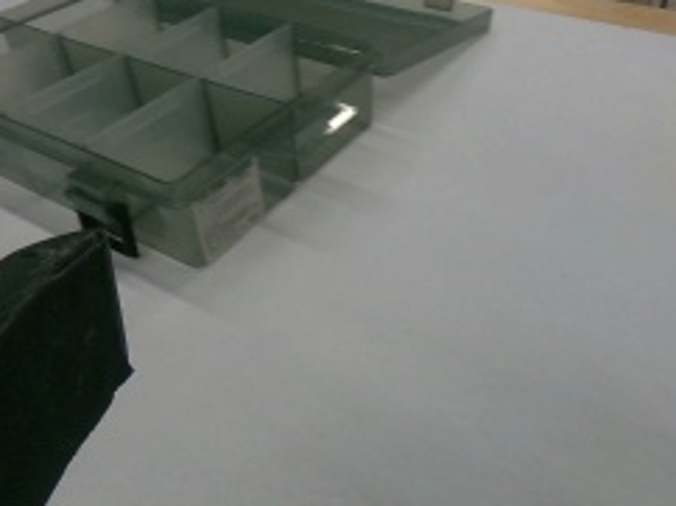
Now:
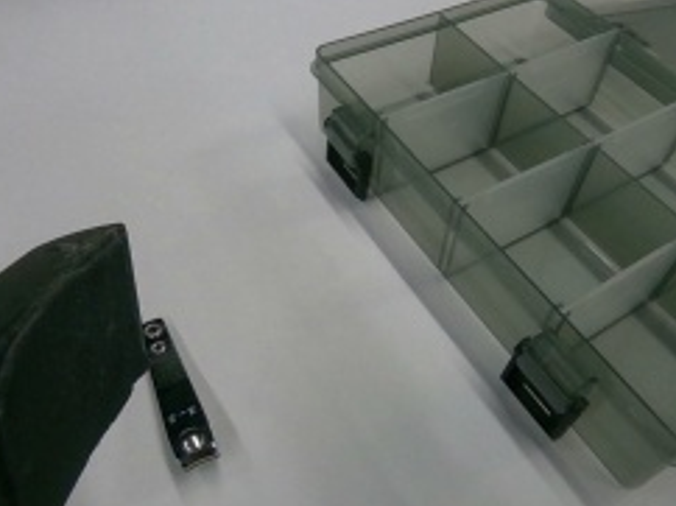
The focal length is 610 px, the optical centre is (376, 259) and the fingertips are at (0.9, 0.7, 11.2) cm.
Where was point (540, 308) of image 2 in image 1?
[68, 154]
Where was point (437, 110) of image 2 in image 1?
out of view
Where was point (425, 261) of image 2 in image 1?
[27, 193]
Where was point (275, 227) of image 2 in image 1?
out of view
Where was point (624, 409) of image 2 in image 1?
[141, 191]
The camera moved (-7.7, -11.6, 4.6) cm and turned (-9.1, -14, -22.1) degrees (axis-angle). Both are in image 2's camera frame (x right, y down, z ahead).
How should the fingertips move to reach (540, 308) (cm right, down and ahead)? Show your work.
Same point in image 1: (68, 154)
Lens distortion: small
Corrected for the turn = (68, 154) rotated by (9.1, 14, 22.1) degrees = (300, -15)
Disparity in y = -15 - 308 = -323 px
Pixels from centre = -15 - 259 = -274 px
Depth = (focal length × move down - pixels from centre × move ahead) / disparity = (610 × (-11.6) - (-274) × 4.6) / (-323) = (-7076 - (-1260.4)) / (-323) = -5815.6 / (-323) = 18.0 cm
Right of the camera = (x - centre x) × depth / focal length = (540 - 376) × 18.0 / 610 = 4.8 cm
Down from the camera = (y - centre y) × depth / focal length = (308 - 259) × 18.0 / 610 = 1.4 cm
Offset = (right, down, depth) - fingertips = (4.8, 1.4, 18.0) - (0.9, 0.7, 11.2) = (3.9, 0.7, 6.8) cm
Between the fingers? no
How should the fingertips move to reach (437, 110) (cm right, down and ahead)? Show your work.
Same point in image 1: out of view, so can't triangulate
Depth by eye ≈ 23.4 cm
Right of the camera = (x - centre x) × depth / focal length = (437 - 376) × 23.4 / 610 = 2.3 cm
Down from the camera = (y - centre y) × depth / focal length = (110 - 259) × 23.4 / 610 = -5.7 cm
Offset = (right, down, depth) - fingertips = (2.3, -5.7, 23.4) - (0.9, 0.7, 11.2) = (1.4, -6.4, 12.2) cm
Between the fingers? no
